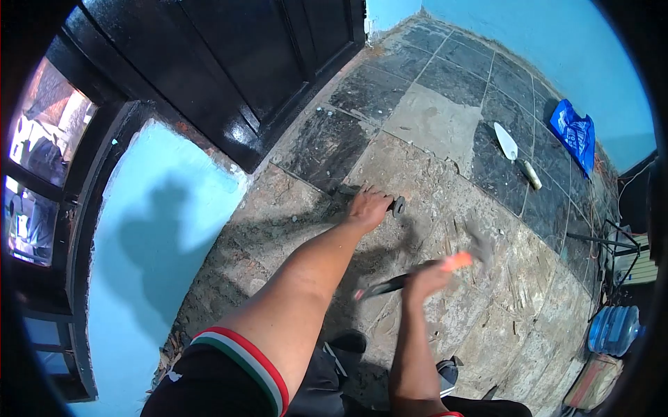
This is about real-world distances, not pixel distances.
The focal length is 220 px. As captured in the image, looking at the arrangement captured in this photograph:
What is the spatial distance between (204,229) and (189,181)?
191 millimetres

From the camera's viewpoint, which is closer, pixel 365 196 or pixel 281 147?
pixel 365 196

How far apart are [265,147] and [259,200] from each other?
18.6 cm

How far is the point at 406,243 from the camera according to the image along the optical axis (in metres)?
0.604

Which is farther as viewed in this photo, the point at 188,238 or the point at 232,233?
the point at 232,233

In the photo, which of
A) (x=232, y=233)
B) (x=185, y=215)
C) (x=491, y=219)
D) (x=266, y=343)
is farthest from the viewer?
(x=232, y=233)

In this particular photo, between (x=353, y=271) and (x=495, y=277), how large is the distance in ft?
1.566

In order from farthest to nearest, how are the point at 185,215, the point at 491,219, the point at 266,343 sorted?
the point at 491,219, the point at 185,215, the point at 266,343

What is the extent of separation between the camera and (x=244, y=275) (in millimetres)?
652

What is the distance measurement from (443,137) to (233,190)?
0.750 meters

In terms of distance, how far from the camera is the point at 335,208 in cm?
66.9

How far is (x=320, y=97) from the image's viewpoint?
77.0cm

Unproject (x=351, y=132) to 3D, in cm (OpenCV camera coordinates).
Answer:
(5.6, -27.1, 71.2)

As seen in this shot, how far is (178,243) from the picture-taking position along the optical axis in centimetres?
50.7

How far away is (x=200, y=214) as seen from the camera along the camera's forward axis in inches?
21.78

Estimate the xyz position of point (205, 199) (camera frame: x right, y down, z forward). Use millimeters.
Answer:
(-386, -31, 556)

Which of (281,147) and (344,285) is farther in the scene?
(281,147)

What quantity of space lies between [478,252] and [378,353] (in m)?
0.406

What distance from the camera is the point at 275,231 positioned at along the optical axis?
2.204 feet

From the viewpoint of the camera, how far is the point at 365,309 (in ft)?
1.871

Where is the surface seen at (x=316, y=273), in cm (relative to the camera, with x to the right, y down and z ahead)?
(-2.5, 8.4, 27.7)

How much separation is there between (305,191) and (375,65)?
0.662 metres

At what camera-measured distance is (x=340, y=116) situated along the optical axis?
73.6 cm
